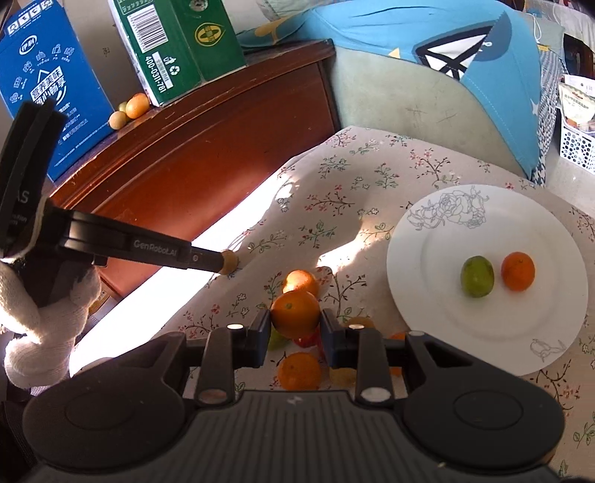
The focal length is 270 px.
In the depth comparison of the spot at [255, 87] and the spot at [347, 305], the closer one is the spot at [347, 305].
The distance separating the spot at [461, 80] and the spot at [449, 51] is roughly 1.5 inches.
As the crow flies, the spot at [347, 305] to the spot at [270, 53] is 14.2 inches.
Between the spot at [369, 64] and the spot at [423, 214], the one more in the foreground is the spot at [423, 214].
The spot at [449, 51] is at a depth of 8.6 inches.
